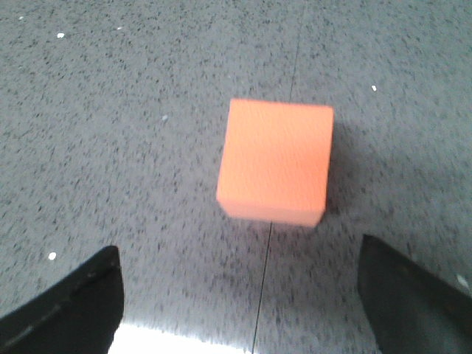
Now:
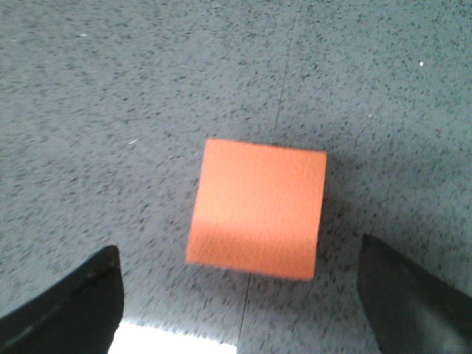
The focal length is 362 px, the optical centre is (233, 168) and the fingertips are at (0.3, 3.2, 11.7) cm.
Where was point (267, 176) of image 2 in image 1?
[282, 131]
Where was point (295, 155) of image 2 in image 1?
[306, 110]
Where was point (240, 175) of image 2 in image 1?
[259, 127]
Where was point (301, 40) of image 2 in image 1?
[310, 24]
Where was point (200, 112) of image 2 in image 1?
[222, 90]
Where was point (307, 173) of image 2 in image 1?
[317, 127]
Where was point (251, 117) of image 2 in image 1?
[267, 92]
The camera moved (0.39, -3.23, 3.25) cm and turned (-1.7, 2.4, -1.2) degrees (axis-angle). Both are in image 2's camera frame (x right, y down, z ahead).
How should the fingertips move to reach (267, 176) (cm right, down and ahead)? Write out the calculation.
Same point in image 1: (282, 131)
Lens distortion: small
With the camera's turn undone = (282, 131) rotated by (1.7, -2.4, 1.2) degrees = (268, 121)
Shift in y = 121 - 176 = -55 px
Pixels from centre = 121 - 168 = -47 px
Depth = (focal length * move down - pixels from centre * move ahead) / shift = (362 * (-3.23) - (-47) * 3.25) / (-55) = (-1169.26 - (-152.75)) / (-55) = -1016.51 / (-55) = 18.5 cm
Right of the camera = (x - centre x) * depth / focal length = (267 - 233) * 18.5 / 362 = 1.7 cm
Down from the camera = (y - centre y) * depth / focal length = (176 - 168) * 18.5 / 362 = 0.4 cm
Offset = (right, down, depth) - fingertips = (1.7, 0.4, 18.5) - (0.3, 3.2, 11.7) = (1.4, -2.8, 6.8) cm
If I closed now, would that point be between the fingertips? no
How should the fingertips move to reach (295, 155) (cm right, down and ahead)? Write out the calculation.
Same point in image 1: (306, 110)
Lens distortion: small
With the camera's turn undone = (306, 110) rotated by (1.7, -2.4, 1.2) degrees = (292, 101)
Shift in y = 101 - 155 = -54 px
Pixels from centre = 101 - 168 = -67 px
Depth = (focal length * move down - pixels from centre * move ahead) / shift = (362 * (-3.23) - (-67) * 3.25) / (-54) = (-1169.26 - (-217.75)) / (-54) = -951.51 / (-54) = 17.6 cm
Right of the camera = (x - centre x) * depth / focal length = (295 - 233) * 17.6 / 362 = 3.0 cm
Down from the camera = (y - centre y) * depth / focal length = (155 - 168) * 17.6 / 362 = -0.6 cm
Offset = (right, down, depth) - fingertips = (3.0, -0.6, 17.6) - (0.3, 3.2, 11.7) = (2.7, -3.8, 5.9) cm
If I closed now, would that point be between the fingertips? no
